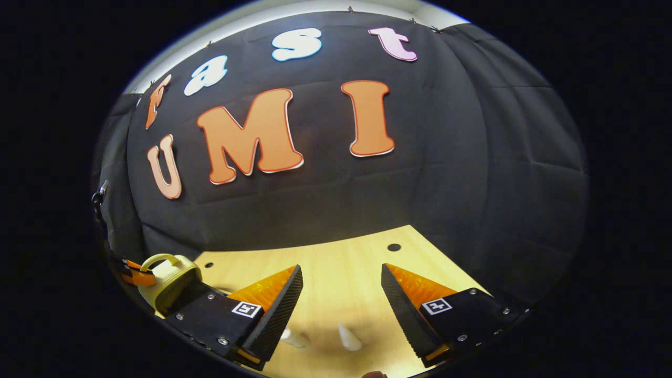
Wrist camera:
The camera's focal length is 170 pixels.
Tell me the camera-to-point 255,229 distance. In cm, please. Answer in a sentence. Along the camera's viewing axis, point 255,229 is 59.7 centimeters out.
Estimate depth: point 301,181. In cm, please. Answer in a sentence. The estimated depth of point 301,181 from the camera is 54.1 centimeters.
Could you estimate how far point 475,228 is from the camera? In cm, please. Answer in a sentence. Point 475,228 lies at roughly 51.2 centimeters from the camera.
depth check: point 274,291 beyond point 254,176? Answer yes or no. no
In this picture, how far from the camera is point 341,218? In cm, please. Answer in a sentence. Relative to the camera, point 341,218 sits at a depth of 62.8 centimeters.
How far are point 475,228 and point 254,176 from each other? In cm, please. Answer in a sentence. The Euclidean distance from point 475,228 to point 254,176 measures 87.8 centimeters.
